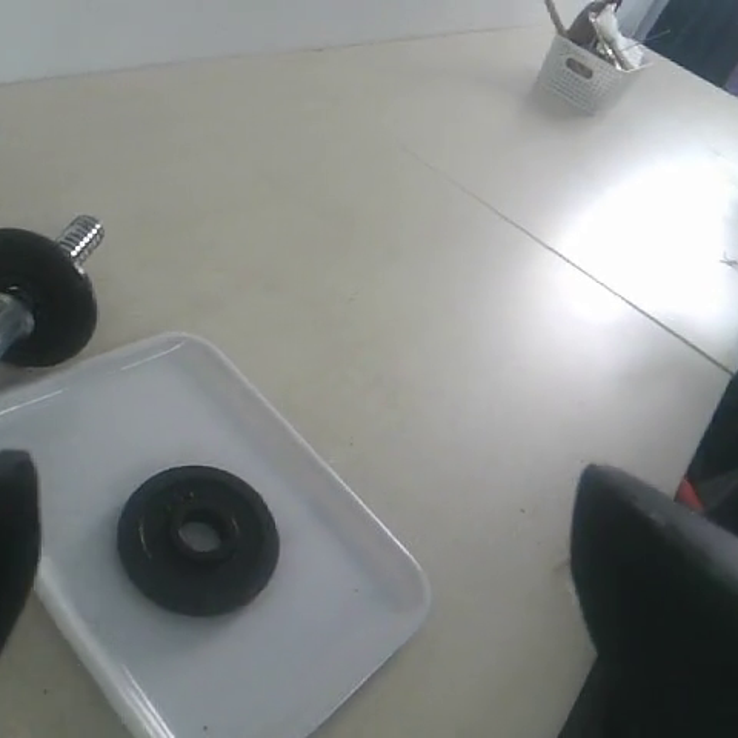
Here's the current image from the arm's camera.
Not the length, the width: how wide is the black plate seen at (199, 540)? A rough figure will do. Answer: 91 mm
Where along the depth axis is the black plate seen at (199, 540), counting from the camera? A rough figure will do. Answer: 432 mm
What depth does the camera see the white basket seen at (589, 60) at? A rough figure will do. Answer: 1218 mm
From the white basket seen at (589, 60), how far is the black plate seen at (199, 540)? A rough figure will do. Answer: 1082 mm
